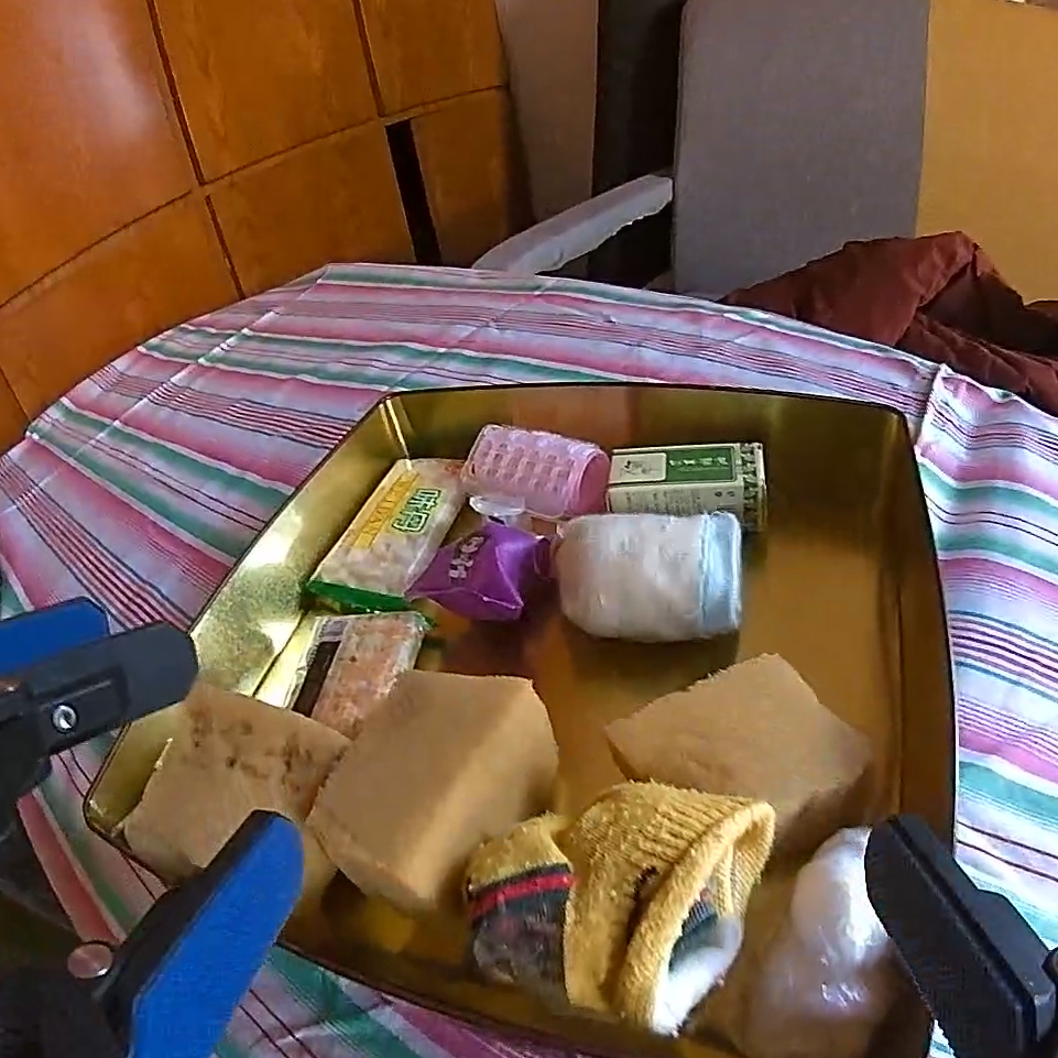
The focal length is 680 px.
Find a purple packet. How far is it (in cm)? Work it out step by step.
Location: (482, 568)
Edge pixels: (470, 620), (499, 521)
Span in pixels = √((499 - 470)² + (620 - 521)²) = 103 px
True span ≈ 4.3 cm
Depth = focal length × true span / span in pixels = 680 × 4.3 / 103 = 28.4 cm
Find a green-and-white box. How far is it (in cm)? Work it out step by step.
Location: (691, 480)
Edge pixels: (610, 472), (767, 488)
Span in pixels = √((767 - 610)² + (488 - 472)²) = 158 px
True span ≈ 7.1 cm
Depth = focal length × true span / span in pixels = 680 × 7.1 / 158 = 30.6 cm
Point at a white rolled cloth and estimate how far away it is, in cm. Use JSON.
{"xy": [653, 576], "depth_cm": 24.9}
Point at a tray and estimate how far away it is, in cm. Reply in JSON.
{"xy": [928, 618], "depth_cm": 20.9}
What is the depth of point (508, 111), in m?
1.139
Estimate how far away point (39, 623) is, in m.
0.142
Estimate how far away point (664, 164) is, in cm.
94.8
